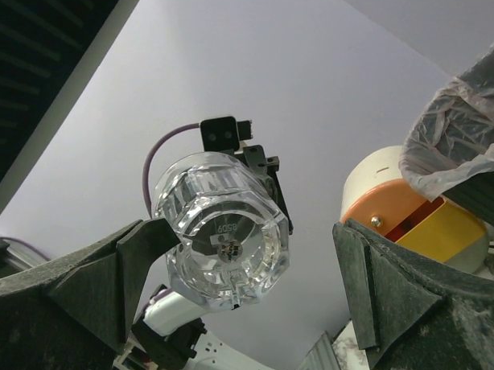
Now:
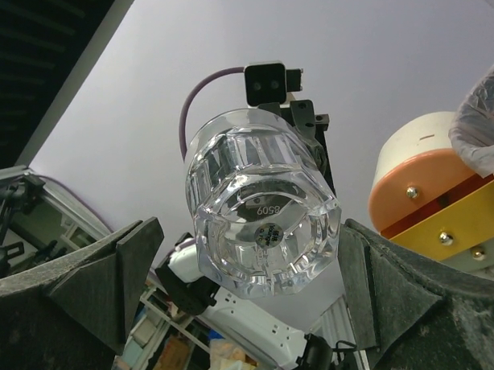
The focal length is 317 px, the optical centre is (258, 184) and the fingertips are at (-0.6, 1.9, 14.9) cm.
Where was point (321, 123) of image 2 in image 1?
[272, 164]
